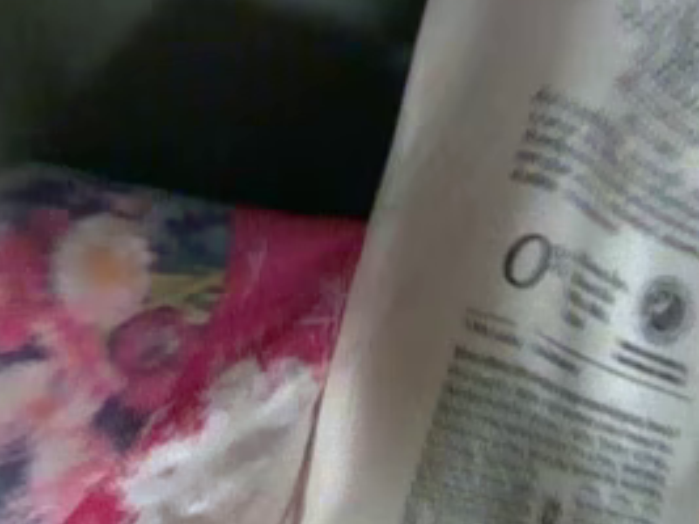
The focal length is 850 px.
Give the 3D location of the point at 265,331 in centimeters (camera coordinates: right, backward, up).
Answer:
(-1.2, -11.9, -1.0)

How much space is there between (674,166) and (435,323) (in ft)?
0.119

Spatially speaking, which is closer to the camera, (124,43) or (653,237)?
(653,237)

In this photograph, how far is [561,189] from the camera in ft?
0.357

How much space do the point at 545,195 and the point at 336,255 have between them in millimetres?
30

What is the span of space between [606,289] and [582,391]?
0.013 metres

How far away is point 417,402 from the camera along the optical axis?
0.348 feet

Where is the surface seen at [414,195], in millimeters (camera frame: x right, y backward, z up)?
(8, -112, 8)

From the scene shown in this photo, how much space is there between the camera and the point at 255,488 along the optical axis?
11.7 centimetres

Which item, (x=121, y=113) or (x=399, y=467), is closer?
(x=399, y=467)

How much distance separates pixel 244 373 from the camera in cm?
11.8

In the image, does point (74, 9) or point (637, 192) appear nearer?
point (637, 192)

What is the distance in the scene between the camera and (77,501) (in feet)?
0.391

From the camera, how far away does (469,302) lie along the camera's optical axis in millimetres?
107

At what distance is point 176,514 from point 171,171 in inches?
2.39

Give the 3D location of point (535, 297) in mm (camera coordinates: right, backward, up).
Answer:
(22, -107, -5)

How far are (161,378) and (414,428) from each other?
3.8 centimetres

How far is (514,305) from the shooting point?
0.107m

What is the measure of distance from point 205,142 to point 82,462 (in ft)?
0.192

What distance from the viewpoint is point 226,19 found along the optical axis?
0.141m

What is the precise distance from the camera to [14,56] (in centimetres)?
14.1
